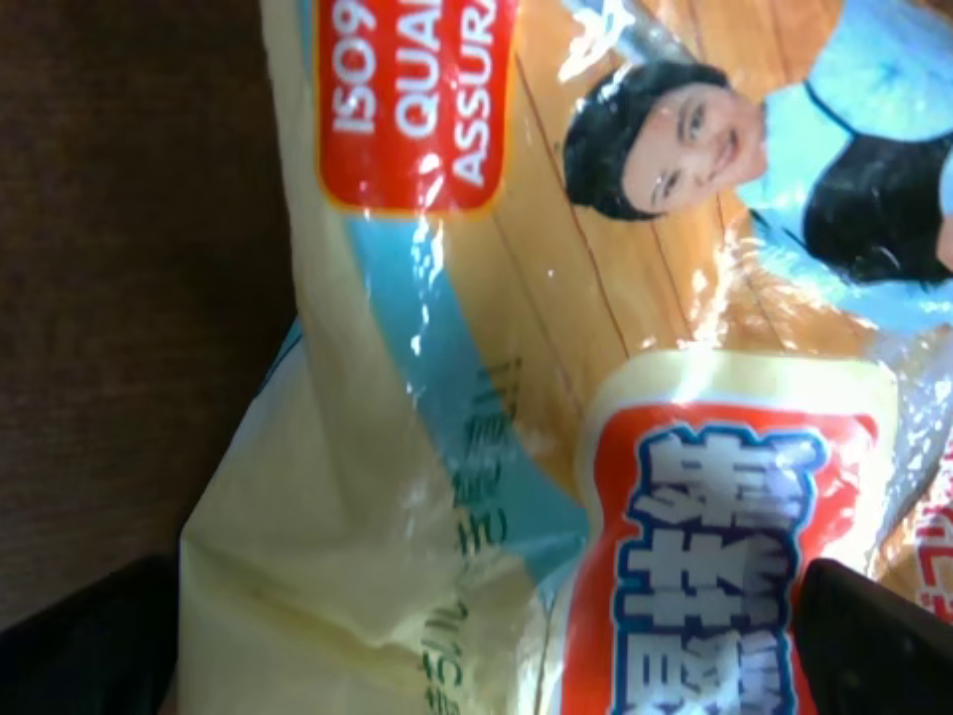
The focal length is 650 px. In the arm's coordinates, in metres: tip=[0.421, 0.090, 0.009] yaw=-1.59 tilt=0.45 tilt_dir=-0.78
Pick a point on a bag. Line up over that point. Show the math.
Bag: at (642, 384)
Going straight down, the gripper lands at: (483, 591)
Offset right in the picture ≈ 0.011 m
Offset up in the picture ≈ 0.034 m
Picture right, in the arm's axes = (cos(yaw), sin(yaw)) = (cos(-1.59), sin(-1.59)) = (-0.019, -1.000)
Picture up, in the arm's axes = (-sin(yaw), cos(yaw)) = (1.000, -0.019)
Move = offset right · picture right + offset up · picture up = 0.011 · (-0.019, -1.000) + 0.034 · (1.000, -0.019) = (0.034, -0.012) m
New position = tip + move = (0.421, 0.090) + (0.034, -0.012) = (0.455, 0.078) m
Length of the move = √(0.034² + (-0.012)²) = 0.036 m
Lined up before moving (within 0.02 m)? 0.036 ≥ 0.02, so no
